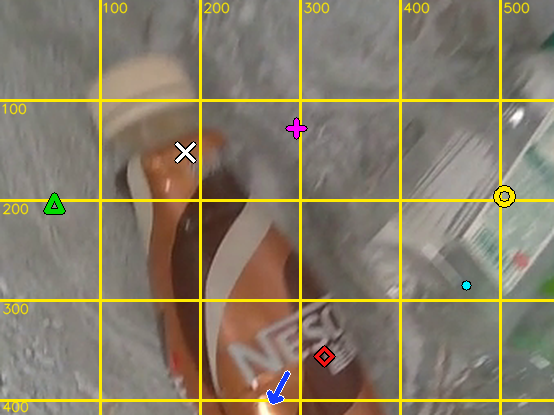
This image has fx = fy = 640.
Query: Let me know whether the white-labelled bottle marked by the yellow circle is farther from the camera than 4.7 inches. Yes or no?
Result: Yes.
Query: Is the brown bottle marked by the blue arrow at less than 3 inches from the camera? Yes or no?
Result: No.
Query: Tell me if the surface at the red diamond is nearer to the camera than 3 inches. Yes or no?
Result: No.
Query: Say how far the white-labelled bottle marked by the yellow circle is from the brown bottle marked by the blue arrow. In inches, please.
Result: 3.9 inches.
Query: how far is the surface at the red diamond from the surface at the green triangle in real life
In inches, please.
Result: 4.0 inches.
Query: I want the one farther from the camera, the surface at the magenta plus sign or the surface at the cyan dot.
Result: The surface at the magenta plus sign.
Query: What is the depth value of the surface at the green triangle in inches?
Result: 8.3 inches.
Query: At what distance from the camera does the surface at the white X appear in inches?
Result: 7.5 inches.
